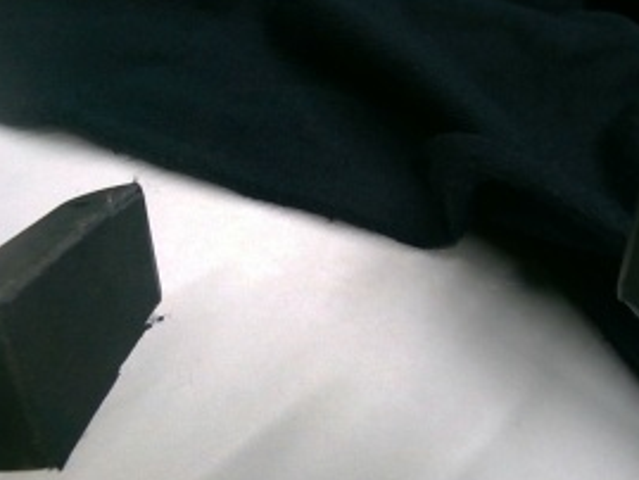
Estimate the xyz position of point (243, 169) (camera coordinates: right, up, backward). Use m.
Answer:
(-0.025, 0.023, -0.175)

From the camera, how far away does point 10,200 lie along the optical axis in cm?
16.5

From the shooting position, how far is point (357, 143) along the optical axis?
0.613ft

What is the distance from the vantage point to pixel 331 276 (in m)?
0.150

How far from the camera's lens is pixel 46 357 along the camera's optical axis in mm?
67

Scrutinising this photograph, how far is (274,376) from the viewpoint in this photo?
0.426 feet

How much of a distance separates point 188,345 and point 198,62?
0.122 metres

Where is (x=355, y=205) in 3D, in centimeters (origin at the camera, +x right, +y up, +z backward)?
(1.2, 1.1, -16.8)

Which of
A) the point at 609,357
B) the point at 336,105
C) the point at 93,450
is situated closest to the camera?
the point at 93,450

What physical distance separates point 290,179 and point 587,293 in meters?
0.102

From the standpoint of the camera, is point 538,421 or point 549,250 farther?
point 549,250

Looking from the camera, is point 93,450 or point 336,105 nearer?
point 93,450

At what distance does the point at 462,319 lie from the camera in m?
0.147

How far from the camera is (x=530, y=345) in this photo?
0.142m

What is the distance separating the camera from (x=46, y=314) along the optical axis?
6.6 centimetres

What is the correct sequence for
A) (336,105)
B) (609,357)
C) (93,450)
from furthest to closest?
(336,105)
(609,357)
(93,450)

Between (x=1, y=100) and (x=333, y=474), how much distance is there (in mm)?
177

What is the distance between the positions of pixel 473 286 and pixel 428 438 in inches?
2.02

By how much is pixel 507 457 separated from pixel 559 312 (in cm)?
5.1

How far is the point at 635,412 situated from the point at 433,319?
59 mm

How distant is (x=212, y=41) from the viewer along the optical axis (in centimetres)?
21.6

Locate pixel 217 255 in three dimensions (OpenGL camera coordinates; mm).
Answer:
(-30, -5, -155)

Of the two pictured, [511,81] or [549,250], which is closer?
[549,250]
